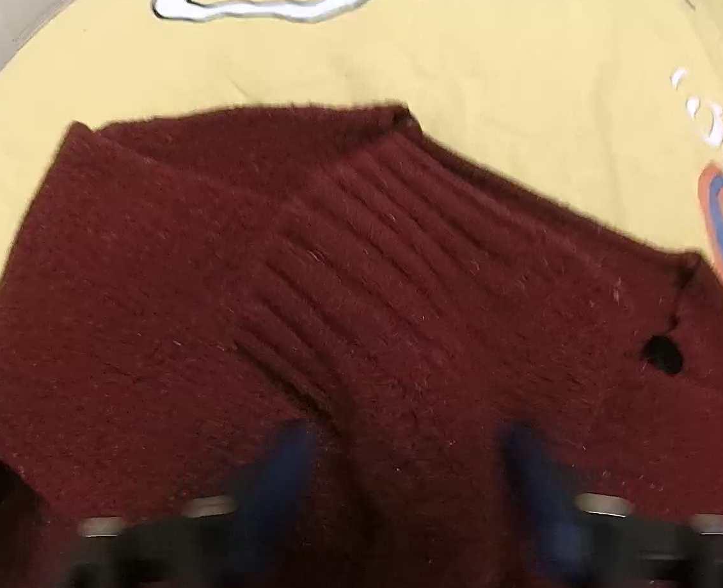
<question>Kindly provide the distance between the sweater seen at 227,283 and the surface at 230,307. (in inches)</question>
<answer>0.5 inches.</answer>
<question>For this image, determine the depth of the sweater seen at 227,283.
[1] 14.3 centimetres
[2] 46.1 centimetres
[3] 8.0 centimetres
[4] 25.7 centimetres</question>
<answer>[1] 14.3 centimetres</answer>
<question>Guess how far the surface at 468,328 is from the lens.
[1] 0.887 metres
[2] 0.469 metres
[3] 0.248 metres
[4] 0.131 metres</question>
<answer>[4] 0.131 metres</answer>
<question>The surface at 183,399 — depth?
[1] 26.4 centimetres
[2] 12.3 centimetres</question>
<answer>[2] 12.3 centimetres</answer>
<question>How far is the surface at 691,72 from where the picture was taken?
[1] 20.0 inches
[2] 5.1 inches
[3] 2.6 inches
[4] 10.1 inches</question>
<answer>[4] 10.1 inches</answer>
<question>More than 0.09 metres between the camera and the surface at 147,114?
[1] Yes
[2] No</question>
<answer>[1] Yes</answer>
